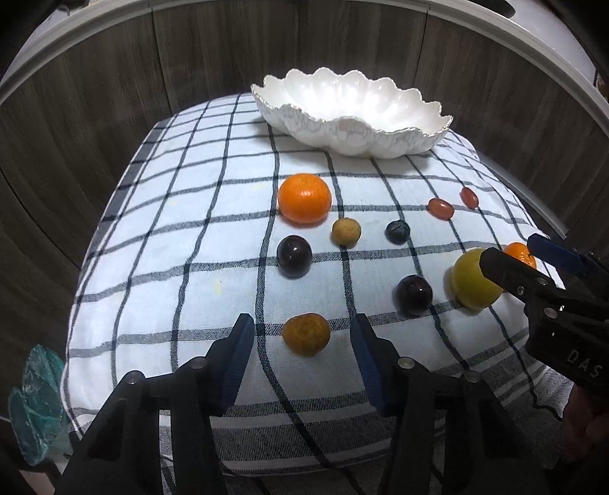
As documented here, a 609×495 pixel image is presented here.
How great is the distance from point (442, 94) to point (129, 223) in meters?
0.670

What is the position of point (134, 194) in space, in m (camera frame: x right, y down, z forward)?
(-0.202, -0.079, 0.225)

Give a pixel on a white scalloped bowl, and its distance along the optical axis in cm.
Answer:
(353, 110), 34.6 cm

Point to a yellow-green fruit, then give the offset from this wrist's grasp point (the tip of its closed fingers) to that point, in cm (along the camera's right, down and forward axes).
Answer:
(472,284), offset (12.4, -1.6, 0.5)

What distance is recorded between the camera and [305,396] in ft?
0.403

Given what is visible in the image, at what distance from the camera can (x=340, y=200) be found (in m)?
0.219

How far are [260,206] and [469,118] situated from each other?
0.565m

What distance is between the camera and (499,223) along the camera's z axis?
0.209m

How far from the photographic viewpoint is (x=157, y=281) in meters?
0.164

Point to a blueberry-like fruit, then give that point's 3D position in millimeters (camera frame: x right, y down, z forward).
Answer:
(397, 231), at (81, -23, 184)

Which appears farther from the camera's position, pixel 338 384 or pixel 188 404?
pixel 338 384

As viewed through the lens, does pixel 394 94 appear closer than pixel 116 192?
No

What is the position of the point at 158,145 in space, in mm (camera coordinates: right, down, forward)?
(-224, -179, 287)

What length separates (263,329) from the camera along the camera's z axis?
0.147 meters

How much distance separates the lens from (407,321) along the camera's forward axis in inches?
5.92

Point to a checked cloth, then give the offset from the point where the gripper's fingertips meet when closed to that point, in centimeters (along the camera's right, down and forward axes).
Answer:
[171, 236], offset (-11.7, -5.5, 5.9)

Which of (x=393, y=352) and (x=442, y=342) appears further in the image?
(x=442, y=342)

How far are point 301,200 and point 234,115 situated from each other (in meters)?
0.278

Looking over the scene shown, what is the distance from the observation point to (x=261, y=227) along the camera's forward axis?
197 millimetres

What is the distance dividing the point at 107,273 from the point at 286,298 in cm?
17.3

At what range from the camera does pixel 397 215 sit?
210 mm

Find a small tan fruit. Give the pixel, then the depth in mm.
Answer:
(345, 231), 175 mm

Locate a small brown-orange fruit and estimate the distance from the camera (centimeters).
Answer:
(306, 334), 12.8 centimeters
